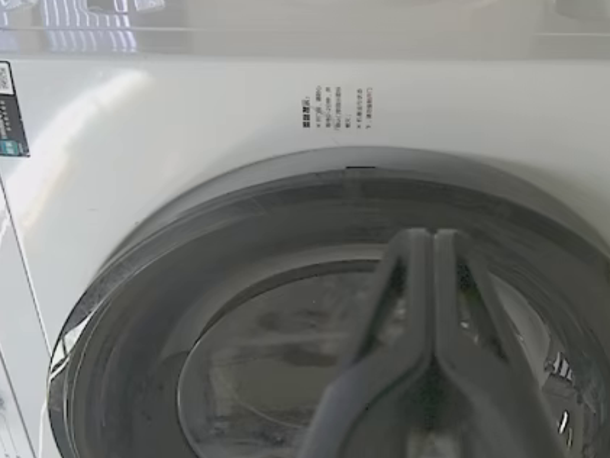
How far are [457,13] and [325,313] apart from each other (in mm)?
252

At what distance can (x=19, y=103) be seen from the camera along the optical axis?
0.463 metres

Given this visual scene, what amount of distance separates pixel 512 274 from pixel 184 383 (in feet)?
0.892

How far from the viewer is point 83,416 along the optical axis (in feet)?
1.798

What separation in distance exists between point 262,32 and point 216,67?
0.052 m

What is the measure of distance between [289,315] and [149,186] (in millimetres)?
150

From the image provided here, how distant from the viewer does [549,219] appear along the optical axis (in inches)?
17.21

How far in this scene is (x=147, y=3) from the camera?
0.531 m

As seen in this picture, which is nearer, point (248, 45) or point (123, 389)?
point (248, 45)

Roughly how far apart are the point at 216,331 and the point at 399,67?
0.246 m

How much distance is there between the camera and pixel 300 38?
1.514 ft

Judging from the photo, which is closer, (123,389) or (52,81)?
(52,81)

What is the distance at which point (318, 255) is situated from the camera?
1.617 feet

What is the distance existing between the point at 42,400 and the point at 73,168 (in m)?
0.218

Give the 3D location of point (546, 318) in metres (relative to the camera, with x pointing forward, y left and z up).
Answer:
(0.500, -0.172, -0.065)

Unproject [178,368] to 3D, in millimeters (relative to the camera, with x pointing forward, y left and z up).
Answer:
(569, 92, -103)

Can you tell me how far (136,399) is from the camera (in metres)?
0.566

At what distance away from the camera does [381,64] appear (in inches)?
17.06

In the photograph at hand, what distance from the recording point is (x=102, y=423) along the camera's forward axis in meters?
0.560

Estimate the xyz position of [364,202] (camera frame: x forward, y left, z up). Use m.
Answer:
(0.441, -0.037, 0.016)
